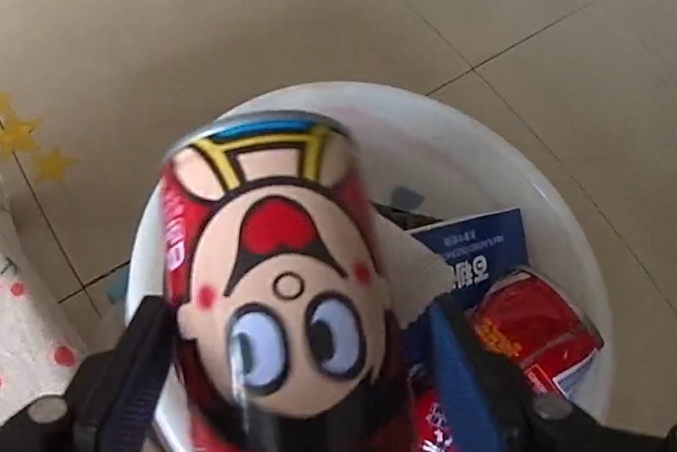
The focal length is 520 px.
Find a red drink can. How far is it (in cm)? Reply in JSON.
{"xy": [288, 360], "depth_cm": 8.8}
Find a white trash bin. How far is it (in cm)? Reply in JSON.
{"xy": [419, 144], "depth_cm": 23.2}
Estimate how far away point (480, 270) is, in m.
0.197
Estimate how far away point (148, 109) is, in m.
0.553
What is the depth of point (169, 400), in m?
0.127
